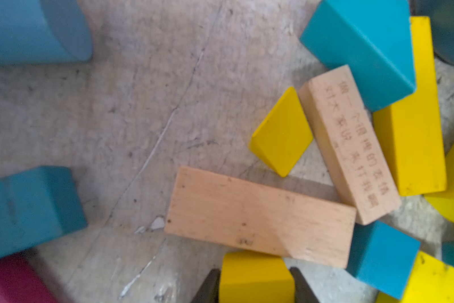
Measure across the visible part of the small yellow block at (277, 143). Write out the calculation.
Physical size ≈ 2.9 cm
Edges: (264, 162), (303, 111)
Size in pixels = √((303 − 264)² + (162 − 111)²) = 64 px
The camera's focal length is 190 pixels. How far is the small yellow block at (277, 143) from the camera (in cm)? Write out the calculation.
Distance = focal length × physical size / size in pixels = 190 × 2.9 / 64 = 8.6 cm
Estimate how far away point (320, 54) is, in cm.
10.7
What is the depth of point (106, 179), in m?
0.10
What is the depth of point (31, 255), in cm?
9.1
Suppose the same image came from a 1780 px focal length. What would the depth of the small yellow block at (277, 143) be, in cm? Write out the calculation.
Distance = focal length × physical size / size in pixels = 1780 × 2.9 / 64 = 80.7 cm
